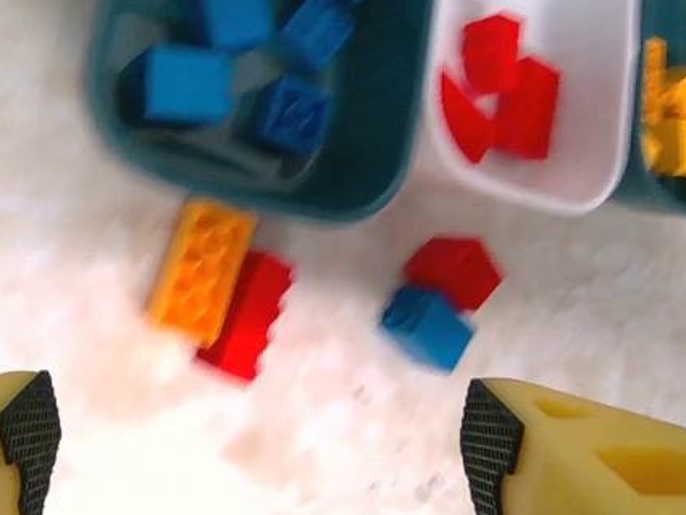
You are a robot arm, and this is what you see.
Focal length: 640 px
Compared with the spot now at the image centre, does the blue brick at pixel (175, 84) slip out of the picture later or earlier when the camera turns right? Answer: earlier
Suppose the blue lego at pixel (422, 322) is pushed on its left side, camera view. Does it slide toward the orange lego at pixel (192, 291)? Answer: no
Sweeping your eyes across this photo in one direction, from which side, left or right, should you start so that the blue brick at pixel (175, 84) is seen before the blue lego at pixel (422, 322)? Answer: left
